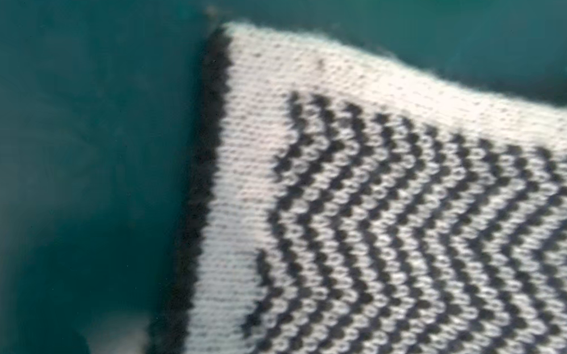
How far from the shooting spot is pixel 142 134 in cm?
8.3

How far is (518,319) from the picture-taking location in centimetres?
15.1

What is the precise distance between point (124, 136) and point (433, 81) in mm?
91

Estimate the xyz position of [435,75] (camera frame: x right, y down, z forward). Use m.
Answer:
(0.043, -0.029, 0.125)

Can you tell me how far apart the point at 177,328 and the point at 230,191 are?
0.113 feet

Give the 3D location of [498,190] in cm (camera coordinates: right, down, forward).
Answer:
(6.5, 0.3, 14.2)

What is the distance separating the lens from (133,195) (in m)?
0.09

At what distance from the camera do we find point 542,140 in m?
0.15

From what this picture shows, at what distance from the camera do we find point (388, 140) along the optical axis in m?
0.12

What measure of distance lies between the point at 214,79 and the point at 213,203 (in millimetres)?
28

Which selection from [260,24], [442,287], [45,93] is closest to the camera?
[45,93]

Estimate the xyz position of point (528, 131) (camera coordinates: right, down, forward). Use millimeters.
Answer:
(75, -15, 143)

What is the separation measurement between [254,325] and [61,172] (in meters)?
0.06

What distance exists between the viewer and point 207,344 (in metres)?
0.10

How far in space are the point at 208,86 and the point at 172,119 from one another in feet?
0.04

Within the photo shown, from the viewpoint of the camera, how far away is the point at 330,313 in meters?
0.12

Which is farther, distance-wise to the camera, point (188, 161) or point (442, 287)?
point (442, 287)

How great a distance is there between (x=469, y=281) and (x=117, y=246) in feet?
0.36

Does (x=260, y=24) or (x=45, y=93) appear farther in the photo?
(x=260, y=24)

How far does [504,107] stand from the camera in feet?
0.45

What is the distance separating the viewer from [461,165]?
134 mm

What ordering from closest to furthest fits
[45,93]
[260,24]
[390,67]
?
[45,93] → [260,24] → [390,67]

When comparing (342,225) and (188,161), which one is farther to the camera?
(342,225)
